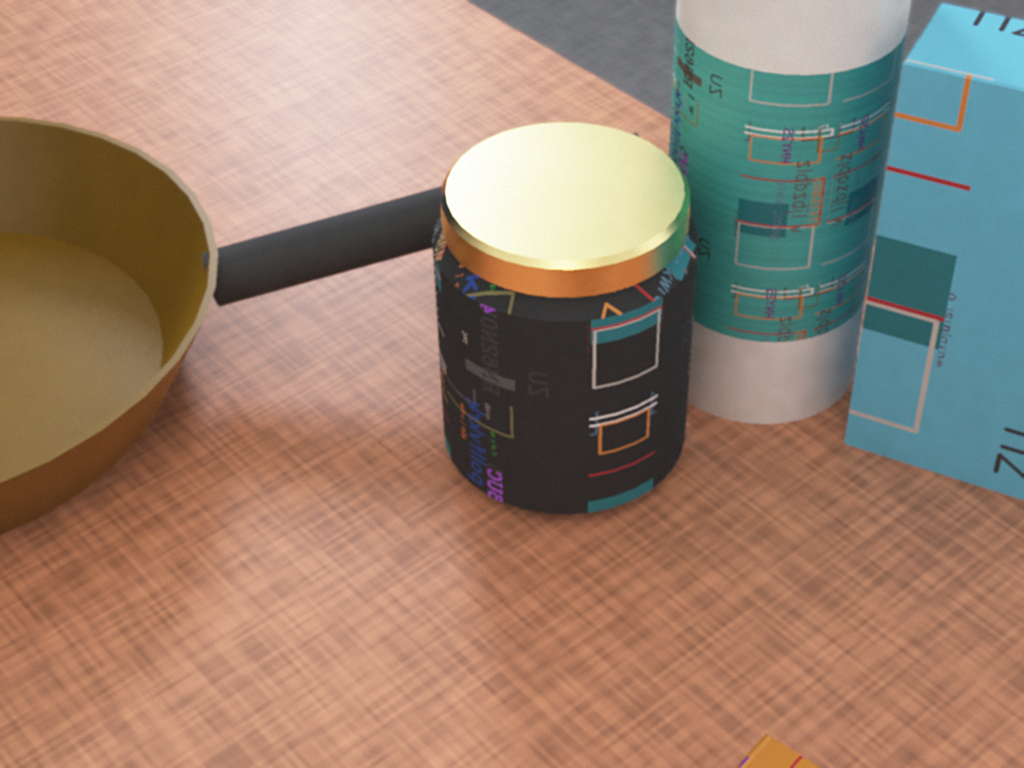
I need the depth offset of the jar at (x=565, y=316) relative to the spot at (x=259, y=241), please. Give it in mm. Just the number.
-110
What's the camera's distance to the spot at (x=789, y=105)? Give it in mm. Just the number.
540
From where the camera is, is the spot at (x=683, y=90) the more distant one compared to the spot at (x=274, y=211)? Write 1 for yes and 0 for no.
0
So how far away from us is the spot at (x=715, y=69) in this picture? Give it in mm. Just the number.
544
